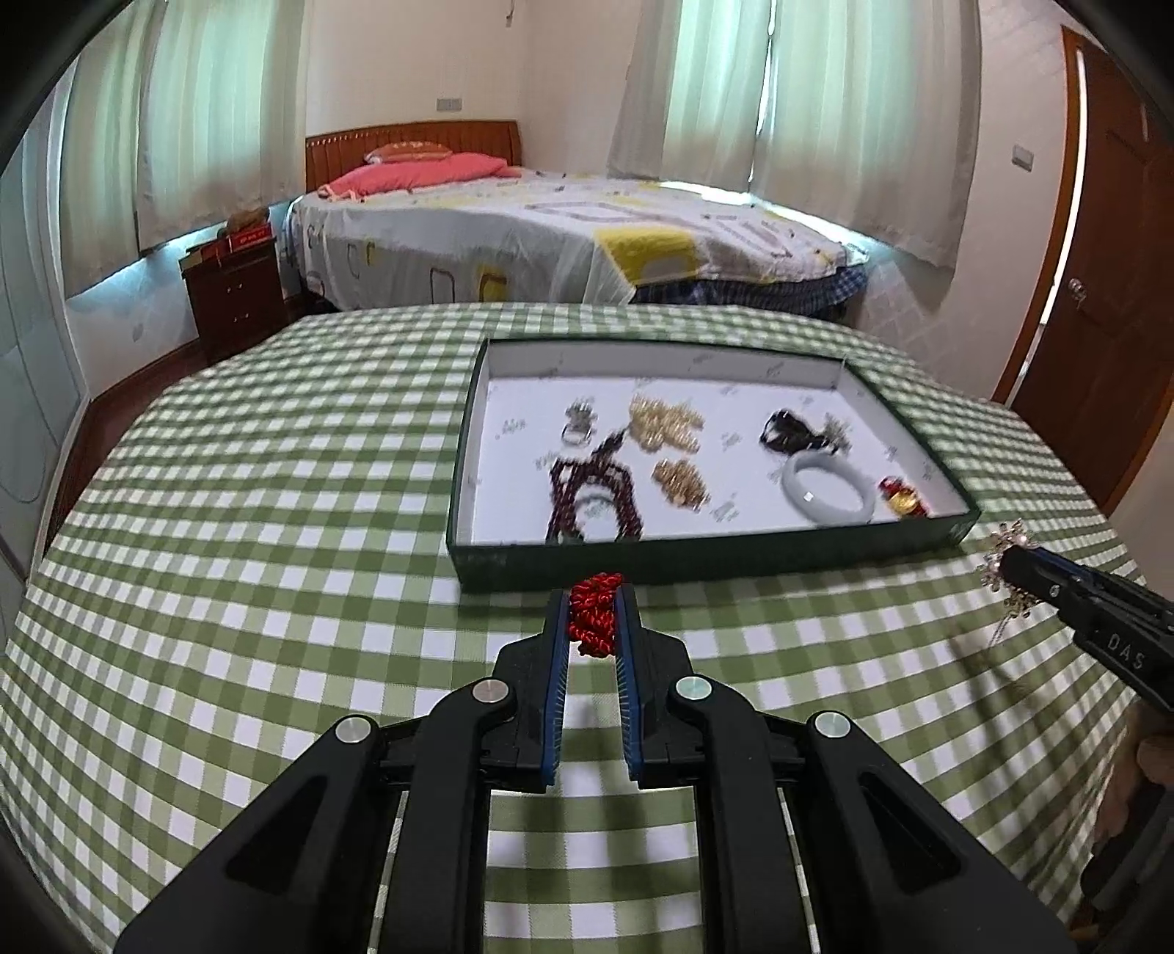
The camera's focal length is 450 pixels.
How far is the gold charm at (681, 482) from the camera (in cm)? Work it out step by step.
True size ≈ 3.6 cm
Endpoints: (666, 460), (699, 509)
Size in pixels = sqrt((699 - 666)^2 + (509 - 460)^2) = 59 px
Distance from the camera = focal length * true size / size in pixels = 450 * 3.6 / 59 = 27.5 cm
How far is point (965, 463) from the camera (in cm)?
32.9
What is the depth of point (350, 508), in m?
0.23
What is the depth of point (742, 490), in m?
0.27
